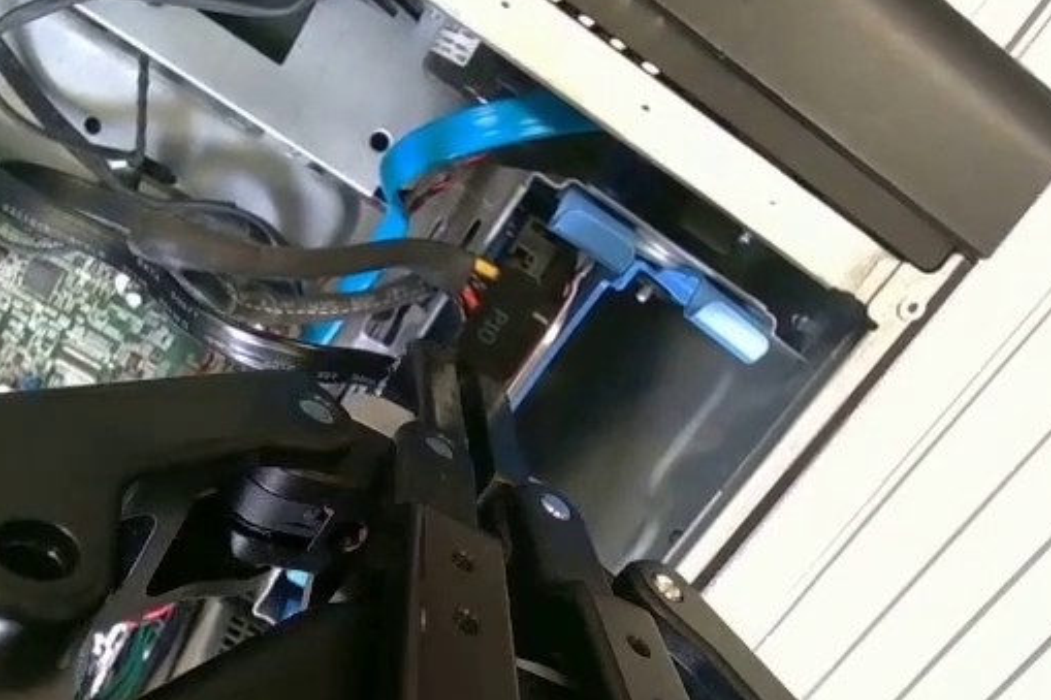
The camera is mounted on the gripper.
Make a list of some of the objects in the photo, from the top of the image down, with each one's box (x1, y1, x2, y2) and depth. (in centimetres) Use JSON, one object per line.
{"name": "blue flat cable", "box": [306, 93, 597, 343], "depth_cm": 14.2}
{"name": "black cable", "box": [167, 198, 293, 248], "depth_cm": 28.4}

